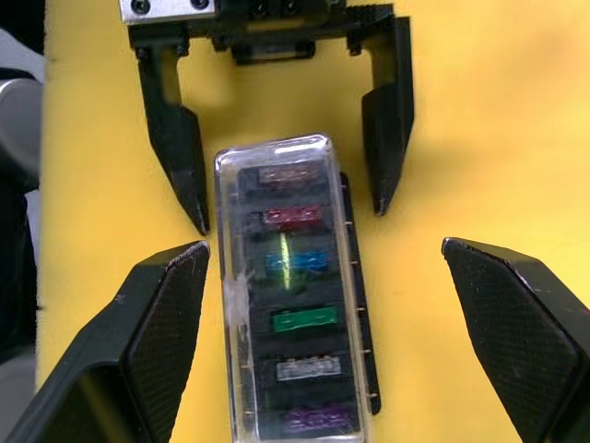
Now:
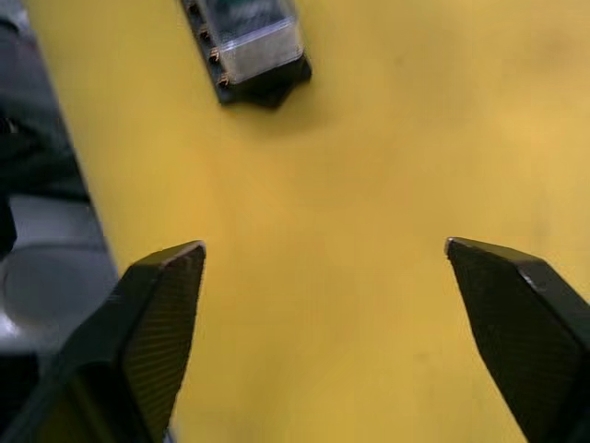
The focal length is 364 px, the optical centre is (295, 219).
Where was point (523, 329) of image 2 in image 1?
on the gripper
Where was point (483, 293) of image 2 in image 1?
on the gripper
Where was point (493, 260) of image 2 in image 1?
on the gripper
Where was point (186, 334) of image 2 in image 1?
on the gripper
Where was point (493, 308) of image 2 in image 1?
on the gripper
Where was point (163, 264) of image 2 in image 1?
on the gripper
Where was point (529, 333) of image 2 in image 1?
on the gripper
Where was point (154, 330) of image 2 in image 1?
on the gripper
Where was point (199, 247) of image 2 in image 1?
on the gripper
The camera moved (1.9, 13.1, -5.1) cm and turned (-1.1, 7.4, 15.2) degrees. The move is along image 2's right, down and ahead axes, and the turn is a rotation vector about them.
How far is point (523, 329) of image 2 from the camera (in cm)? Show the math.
Same point in image 1: it moves with the camera, so can't triangulate
Depth by eye ≈ 7.0 cm
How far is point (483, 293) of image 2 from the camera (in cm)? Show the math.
Same point in image 1: it moves with the camera, so can't triangulate
Depth by eye ≈ 8.4 cm
